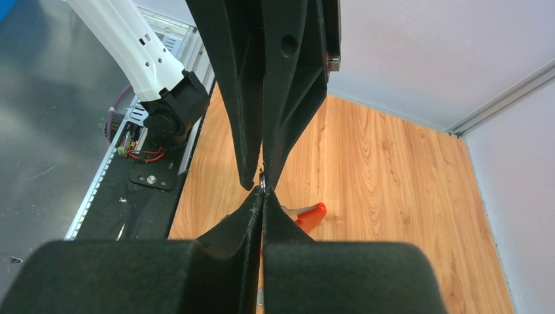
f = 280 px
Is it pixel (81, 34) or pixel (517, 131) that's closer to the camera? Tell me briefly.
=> Closer: pixel (81, 34)
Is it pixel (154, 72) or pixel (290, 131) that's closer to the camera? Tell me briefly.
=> Closer: pixel (290, 131)
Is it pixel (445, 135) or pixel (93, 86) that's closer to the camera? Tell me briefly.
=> Closer: pixel (93, 86)
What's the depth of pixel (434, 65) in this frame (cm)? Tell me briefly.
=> 67.6 centimetres.
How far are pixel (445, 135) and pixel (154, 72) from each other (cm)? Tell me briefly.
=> About 76.7 centimetres, straight-line.
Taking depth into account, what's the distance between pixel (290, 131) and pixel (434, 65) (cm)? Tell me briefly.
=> ~66.6 centimetres
